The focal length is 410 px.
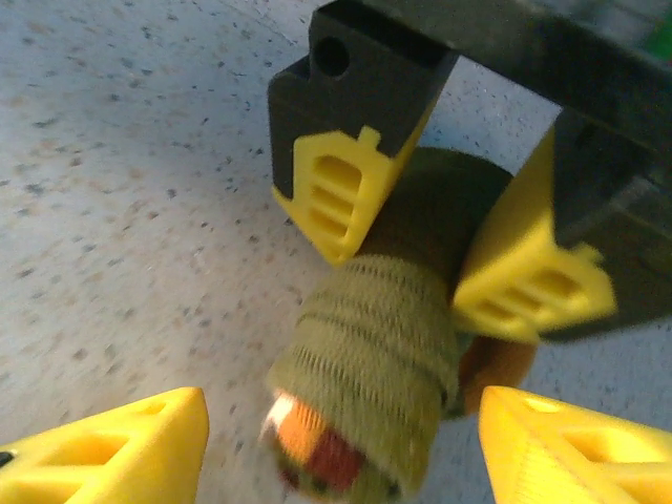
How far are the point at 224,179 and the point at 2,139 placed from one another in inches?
2.35

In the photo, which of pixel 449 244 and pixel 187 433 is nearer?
pixel 187 433

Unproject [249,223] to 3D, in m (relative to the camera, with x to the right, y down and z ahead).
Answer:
(-0.029, -0.011, 0.137)

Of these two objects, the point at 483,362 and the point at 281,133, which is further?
the point at 483,362

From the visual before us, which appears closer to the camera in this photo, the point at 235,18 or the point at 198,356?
the point at 198,356

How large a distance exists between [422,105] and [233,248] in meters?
0.086

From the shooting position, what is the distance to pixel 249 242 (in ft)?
0.444

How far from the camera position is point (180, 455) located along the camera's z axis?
79 millimetres

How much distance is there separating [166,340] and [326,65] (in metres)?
0.086

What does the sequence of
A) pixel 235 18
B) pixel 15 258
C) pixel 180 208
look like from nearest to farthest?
pixel 15 258 < pixel 180 208 < pixel 235 18

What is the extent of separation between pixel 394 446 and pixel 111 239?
9.3 centimetres

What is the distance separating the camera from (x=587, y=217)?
6.2 centimetres

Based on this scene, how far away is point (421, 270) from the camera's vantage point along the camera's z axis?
0.105 m

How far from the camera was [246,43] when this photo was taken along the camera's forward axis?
0.526 feet

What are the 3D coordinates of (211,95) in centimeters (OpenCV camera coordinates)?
(-4.5, -5.7, 14.5)

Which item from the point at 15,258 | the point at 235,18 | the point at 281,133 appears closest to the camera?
the point at 281,133

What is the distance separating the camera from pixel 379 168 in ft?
0.244

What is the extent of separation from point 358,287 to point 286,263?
0.044m

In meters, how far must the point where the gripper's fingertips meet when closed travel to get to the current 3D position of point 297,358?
0.015

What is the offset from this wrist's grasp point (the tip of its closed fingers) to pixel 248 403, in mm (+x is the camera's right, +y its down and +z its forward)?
(-27, 8, 26)

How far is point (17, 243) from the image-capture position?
0.105m

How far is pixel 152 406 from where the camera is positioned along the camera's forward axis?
0.266 ft

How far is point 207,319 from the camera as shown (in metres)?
0.121

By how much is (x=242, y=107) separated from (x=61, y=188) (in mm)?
66

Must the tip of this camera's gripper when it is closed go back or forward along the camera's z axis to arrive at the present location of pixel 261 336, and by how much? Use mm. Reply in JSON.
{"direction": "forward", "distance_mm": 35}

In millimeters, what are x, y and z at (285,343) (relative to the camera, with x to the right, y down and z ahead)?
(-17, 28, 130)

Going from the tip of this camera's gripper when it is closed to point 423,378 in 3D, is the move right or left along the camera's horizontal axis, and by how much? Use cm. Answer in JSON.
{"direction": "right", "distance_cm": 1.8}
